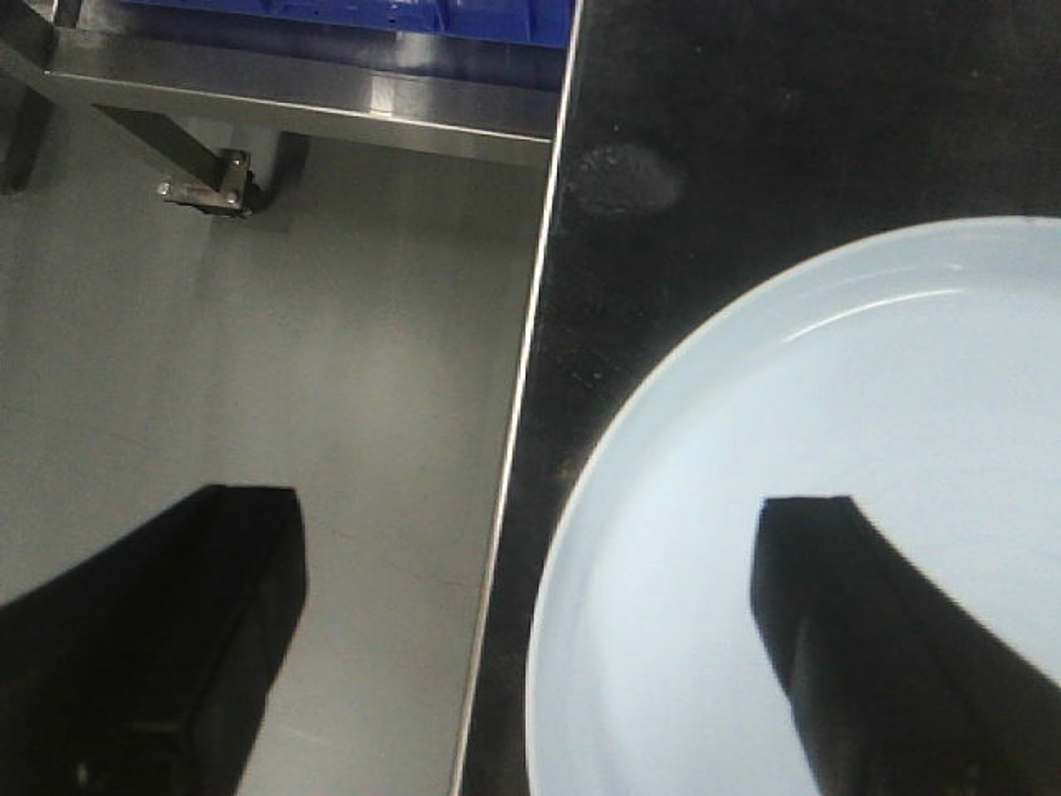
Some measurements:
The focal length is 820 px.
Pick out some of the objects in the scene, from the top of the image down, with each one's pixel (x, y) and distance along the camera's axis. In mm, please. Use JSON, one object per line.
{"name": "metal rack", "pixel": [135, 70], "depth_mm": 640}
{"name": "white plate", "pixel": [914, 373], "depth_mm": 174}

